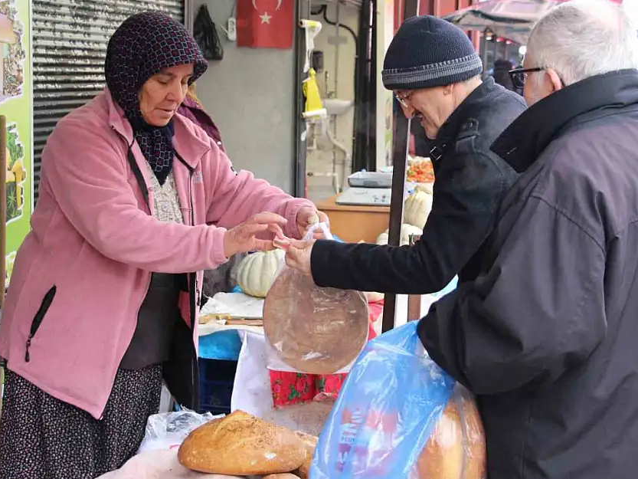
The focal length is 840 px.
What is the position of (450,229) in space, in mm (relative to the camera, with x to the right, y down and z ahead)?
(301, -23, 1905)

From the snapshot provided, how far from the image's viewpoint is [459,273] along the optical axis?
2029 millimetres

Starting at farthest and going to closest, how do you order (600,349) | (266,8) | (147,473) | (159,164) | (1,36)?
(266,8), (1,36), (159,164), (147,473), (600,349)

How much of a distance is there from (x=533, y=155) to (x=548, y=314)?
0.38 m

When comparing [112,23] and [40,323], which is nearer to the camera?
[40,323]

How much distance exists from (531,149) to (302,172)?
4592 millimetres

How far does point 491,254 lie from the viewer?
1.57 metres

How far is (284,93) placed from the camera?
593 centimetres

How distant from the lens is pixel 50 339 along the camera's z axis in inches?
88.9

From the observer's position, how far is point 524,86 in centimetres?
172

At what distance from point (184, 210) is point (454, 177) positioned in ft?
2.83

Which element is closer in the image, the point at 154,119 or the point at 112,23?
the point at 154,119

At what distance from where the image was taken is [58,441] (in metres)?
2.37

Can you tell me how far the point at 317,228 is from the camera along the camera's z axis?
7.47ft

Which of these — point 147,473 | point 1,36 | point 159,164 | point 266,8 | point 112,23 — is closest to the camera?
point 147,473

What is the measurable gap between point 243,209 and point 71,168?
2.01 feet

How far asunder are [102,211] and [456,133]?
0.90 m

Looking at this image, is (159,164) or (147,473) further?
(159,164)

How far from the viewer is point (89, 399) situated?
2.29 meters

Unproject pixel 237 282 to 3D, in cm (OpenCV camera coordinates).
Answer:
(-38, 20, 386)

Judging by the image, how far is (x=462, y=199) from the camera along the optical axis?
1886 mm

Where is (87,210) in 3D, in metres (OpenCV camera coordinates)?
(-0.58, -0.07, 2.11)

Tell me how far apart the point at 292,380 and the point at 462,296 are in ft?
4.90
